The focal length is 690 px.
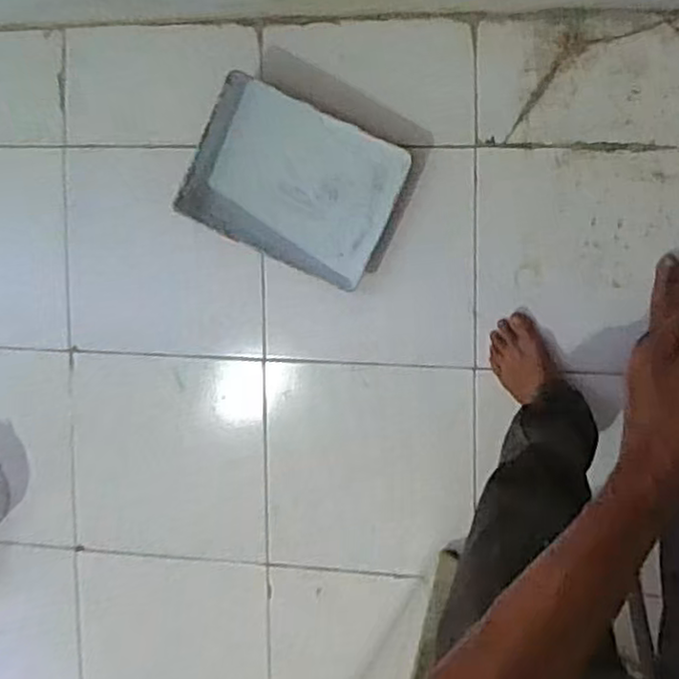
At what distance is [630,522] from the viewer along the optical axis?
436mm

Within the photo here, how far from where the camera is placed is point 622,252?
1.15m

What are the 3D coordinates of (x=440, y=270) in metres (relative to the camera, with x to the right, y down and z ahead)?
(0.189, -0.131, 1.261)

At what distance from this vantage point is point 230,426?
1.51 m

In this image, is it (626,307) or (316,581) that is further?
(316,581)

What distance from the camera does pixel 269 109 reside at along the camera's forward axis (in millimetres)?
1220

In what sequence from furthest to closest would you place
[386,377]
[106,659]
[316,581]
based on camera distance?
[106,659]
[316,581]
[386,377]

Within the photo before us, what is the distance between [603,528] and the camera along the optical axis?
0.44 metres

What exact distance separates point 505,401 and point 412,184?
42.3 cm

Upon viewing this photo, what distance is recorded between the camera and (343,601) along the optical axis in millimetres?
1526

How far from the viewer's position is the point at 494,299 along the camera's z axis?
1.24m

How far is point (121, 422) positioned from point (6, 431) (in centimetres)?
22.3

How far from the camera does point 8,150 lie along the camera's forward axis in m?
1.59

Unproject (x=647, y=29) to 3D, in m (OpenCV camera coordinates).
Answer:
(0.515, -0.513, 1.015)

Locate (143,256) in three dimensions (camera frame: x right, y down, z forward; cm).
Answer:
(-38.3, -18.4, 147.5)

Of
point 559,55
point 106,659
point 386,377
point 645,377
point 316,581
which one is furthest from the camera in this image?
point 106,659

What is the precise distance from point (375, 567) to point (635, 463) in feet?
3.63

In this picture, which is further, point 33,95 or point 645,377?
point 33,95

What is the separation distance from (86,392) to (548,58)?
113.2 centimetres

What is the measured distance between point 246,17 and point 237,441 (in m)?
0.83

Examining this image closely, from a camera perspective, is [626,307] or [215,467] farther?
[215,467]

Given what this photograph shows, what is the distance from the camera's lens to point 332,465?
1482 millimetres

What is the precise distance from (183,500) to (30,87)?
957 mm
